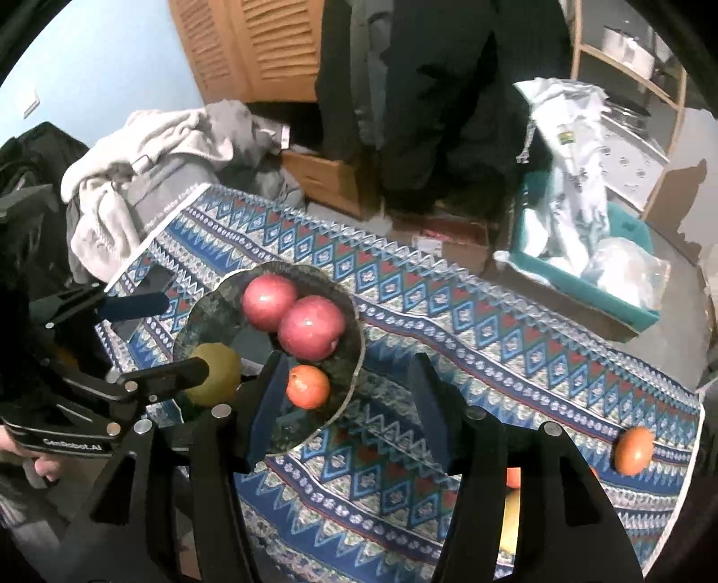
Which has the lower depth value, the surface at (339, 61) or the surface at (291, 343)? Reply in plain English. In the comparison between the surface at (339, 61) and the surface at (291, 343), the closer to the camera is the surface at (291, 343).
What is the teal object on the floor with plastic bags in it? It is an open storage bin or basket.
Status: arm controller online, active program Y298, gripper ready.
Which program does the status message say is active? Y298
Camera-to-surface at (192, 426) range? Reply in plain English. As far as I can tell, the surface at (192, 426) is 7.0cm from the camera.
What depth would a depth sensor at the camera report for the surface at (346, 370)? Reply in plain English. The surface at (346, 370) sits 27.1cm from the camera.
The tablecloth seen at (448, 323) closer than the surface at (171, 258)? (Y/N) Y.
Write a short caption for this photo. Robot grippers near a bowl of fruit
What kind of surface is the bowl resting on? A table with a patterned cloth
